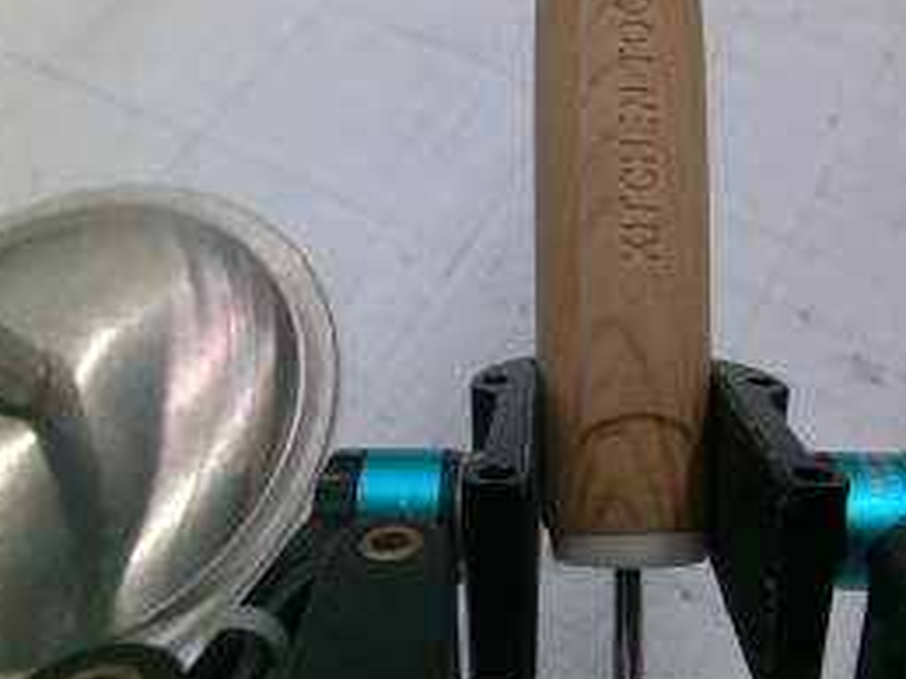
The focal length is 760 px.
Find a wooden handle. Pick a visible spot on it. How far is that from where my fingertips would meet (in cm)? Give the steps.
Where the fingertips would meet: at (614, 438), depth ≈ 11.4 cm
Wooden handle: at (617, 92), depth ≈ 8.6 cm
Ahead = object depth − fingertip depth = 8.6 − 11.4 = -2.8 cm
Right of the fingertips ≈ -0.2 cm
Down from the fingertips ≈ -4.1 cm
Distance = √(ahead² + right² + down²) = √((-2.8)² + (-0.2)² + (-4.1)²) = 5.0 cm
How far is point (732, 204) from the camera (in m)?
0.218
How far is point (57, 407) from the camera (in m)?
0.189
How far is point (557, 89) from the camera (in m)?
0.090
